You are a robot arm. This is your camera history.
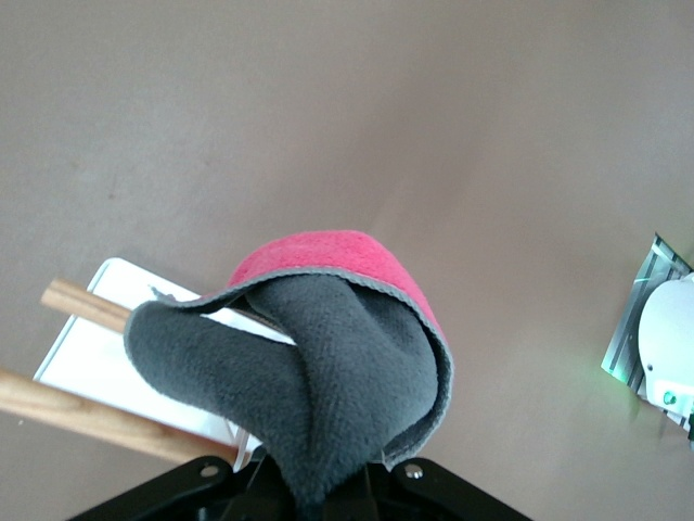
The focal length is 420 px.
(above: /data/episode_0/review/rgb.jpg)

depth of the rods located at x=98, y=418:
0.187 meters.
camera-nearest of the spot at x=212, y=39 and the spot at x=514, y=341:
The spot at x=212, y=39.
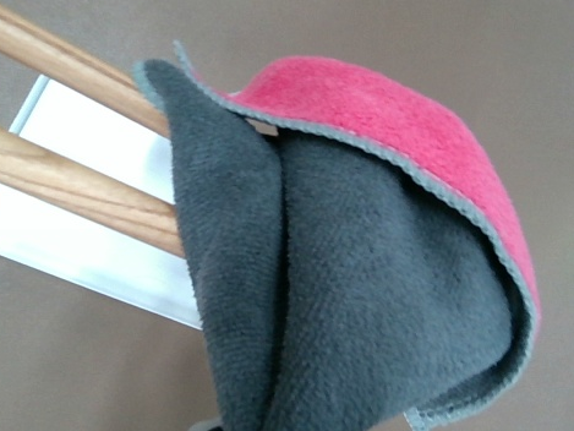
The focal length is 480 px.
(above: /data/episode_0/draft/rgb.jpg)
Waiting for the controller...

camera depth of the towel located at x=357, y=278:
0.107 meters.
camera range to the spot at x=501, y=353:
0.116 meters.
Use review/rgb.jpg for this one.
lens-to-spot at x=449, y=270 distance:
0.417 meters.
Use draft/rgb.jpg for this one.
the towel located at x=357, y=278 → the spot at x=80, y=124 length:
0.205 meters.
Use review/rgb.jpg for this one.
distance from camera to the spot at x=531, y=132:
0.466 meters.
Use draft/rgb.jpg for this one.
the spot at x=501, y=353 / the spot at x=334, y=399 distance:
0.048 meters.
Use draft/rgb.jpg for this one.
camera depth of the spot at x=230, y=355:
0.105 meters.
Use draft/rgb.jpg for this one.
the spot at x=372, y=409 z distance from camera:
0.097 meters.
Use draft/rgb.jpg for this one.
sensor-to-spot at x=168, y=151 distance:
0.270 meters.
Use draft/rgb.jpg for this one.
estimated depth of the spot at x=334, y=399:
0.096 meters.
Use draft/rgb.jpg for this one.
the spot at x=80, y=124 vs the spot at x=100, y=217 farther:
The spot at x=80, y=124.
